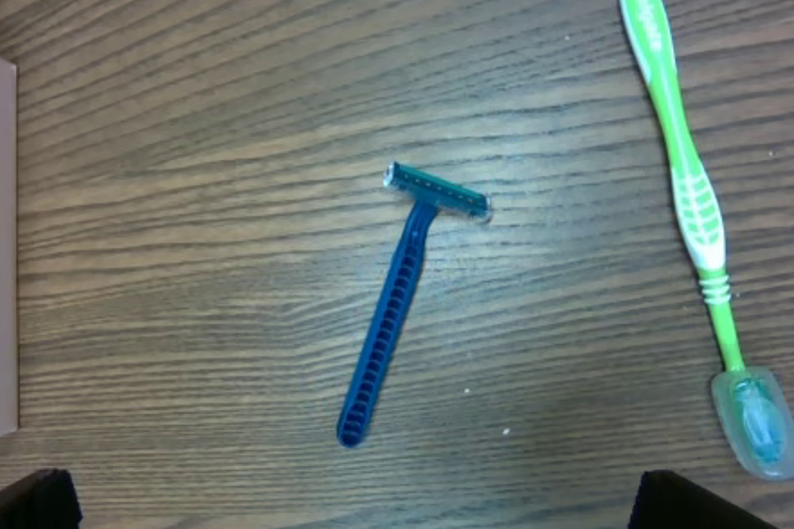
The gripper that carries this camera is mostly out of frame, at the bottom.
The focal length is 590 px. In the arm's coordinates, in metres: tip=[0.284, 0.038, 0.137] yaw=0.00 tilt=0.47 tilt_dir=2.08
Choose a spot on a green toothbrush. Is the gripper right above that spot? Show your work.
Green toothbrush: at (753, 409)
Going straight down, the gripper lands at: (435, 371)
Offset right in the picture: about 0.107 m
Offset up in the picture: about -0.005 m
Picture right, in the arm's axes = (cos(yaw), sin(yaw)) = (cos(0.00), sin(0.00)) = (1.000, 0.000)
Picture up, in the arm's axes = (-sin(yaw), cos(yaw)) = (0.000, 1.000)
Move = offset right * picture right + offset up * picture up = 0.107 * (1.000, 0.000) + (-0.005) * (0.000, 1.000) = (0.107, -0.005) m
New position = tip + move = (0.284, 0.038) + (0.107, -0.005) = (0.391, 0.033) m
Length of the move = sqrt(0.107^2 + (-0.005)^2) = 0.107 m
Lined up (within 0.02 m)? 0.107 >= 0.02, so no
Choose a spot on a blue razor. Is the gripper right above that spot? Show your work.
Blue razor: at (436, 195)
Going straight down, the gripper lands at: (435, 371)
Offset right in the picture: about 0.001 m
Offset up in the picture: about 0.070 m
Picture right, in the arm's axes = (cos(yaw), sin(yaw)) = (cos(0.00), sin(0.00)) = (1.000, 0.000)
Picture up, in the arm's axes = (-sin(yaw), cos(yaw)) = (0.000, 1.000)
Move = offset right * picture right + offset up * picture up = 0.001 * (1.000, 0.000) + 0.070 * (0.000, 1.000) = (0.001, 0.070) m
New position = tip + move = (0.284, 0.038) + (0.001, 0.070) = (0.285, 0.108) m
Length of the move = sqrt(0.001^2 + 0.070^2) = 0.070 m
Lined up (within 0.02 m)? 0.070 >= 0.02, so no
